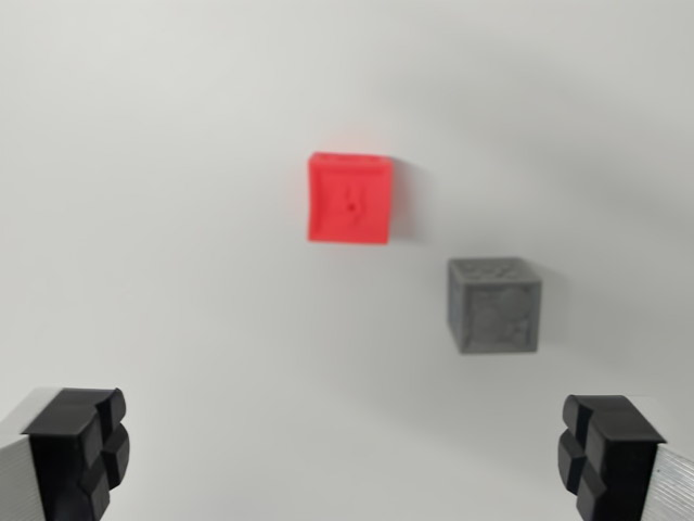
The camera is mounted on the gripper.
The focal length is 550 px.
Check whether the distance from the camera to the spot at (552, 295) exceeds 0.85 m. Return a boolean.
false
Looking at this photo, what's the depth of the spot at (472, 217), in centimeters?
~40.8 cm
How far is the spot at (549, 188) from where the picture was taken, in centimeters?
~40.2 cm
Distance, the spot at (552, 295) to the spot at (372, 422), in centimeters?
~17.7 cm
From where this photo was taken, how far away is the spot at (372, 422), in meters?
~0.456 m
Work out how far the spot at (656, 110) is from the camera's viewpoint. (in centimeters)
~38.6 cm
